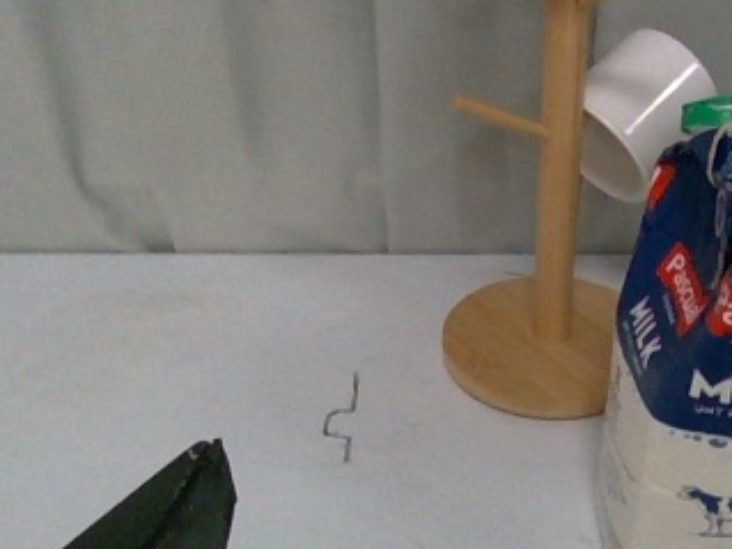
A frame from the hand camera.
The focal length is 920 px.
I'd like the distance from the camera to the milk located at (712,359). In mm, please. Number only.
295
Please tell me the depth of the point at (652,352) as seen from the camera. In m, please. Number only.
0.329
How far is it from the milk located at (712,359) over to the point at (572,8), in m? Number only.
0.193
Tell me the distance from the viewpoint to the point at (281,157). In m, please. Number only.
0.584
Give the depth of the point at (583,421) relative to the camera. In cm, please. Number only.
47.9
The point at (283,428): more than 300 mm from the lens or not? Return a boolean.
True
